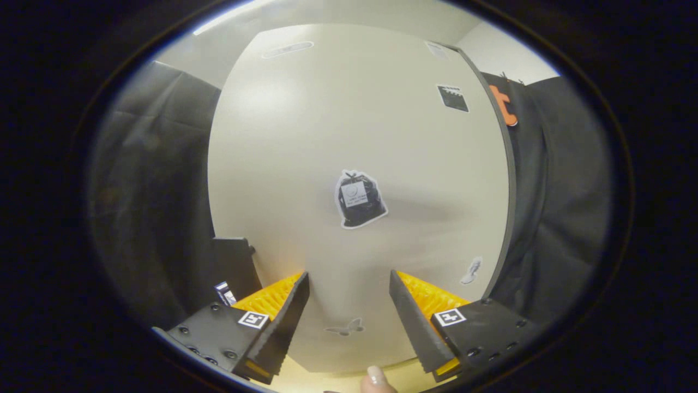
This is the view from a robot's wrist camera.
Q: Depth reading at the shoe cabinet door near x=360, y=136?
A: 14.7 centimeters
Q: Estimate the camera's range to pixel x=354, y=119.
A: 14.5 centimeters
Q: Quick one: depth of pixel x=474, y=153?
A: 16.1 centimeters
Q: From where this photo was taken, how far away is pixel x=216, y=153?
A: 13.3 centimeters
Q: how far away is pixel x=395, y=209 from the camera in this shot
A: 15.4 centimeters
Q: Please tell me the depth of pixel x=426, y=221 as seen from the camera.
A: 15.8 centimeters
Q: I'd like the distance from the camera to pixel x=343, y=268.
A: 15.4 centimeters
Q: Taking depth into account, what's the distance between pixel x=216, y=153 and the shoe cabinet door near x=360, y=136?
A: 14.5 centimeters
